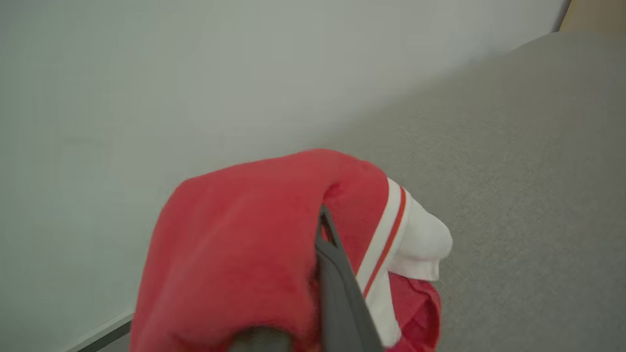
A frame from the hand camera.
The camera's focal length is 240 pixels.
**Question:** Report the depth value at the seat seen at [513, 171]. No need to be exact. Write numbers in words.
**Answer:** Nine inches.

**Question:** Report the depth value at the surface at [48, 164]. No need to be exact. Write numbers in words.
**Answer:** Twelve inches.

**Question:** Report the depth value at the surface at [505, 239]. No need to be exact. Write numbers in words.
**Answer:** Eight inches.

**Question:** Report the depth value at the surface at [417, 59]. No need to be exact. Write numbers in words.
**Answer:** Twenty inches.

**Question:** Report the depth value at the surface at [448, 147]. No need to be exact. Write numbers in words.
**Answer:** Eleven inches.

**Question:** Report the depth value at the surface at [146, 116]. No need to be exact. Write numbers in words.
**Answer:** Thirteen inches.

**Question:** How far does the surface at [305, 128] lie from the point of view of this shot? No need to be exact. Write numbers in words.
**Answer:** Nineteen inches.

